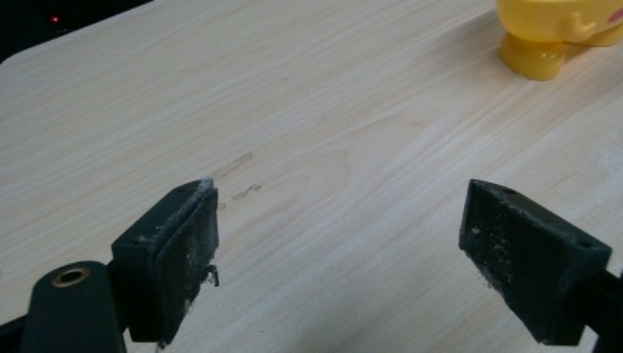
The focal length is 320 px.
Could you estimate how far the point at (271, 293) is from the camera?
The depth is 0.159m.
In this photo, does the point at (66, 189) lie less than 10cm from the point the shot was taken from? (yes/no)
No.
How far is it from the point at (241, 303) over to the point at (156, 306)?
~0.099m
